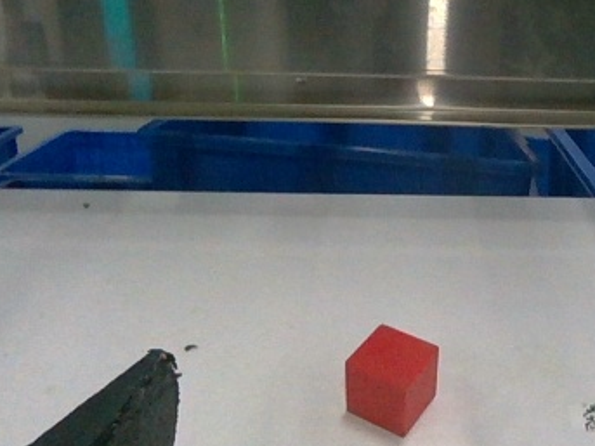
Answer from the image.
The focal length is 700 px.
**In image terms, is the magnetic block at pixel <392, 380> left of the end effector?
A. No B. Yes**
B. Yes

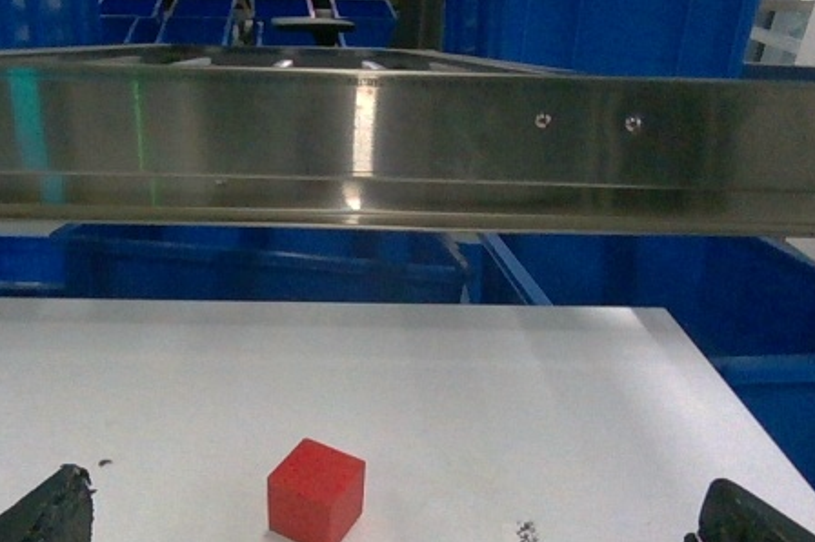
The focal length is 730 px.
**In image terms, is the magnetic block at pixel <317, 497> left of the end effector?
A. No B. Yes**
B. Yes

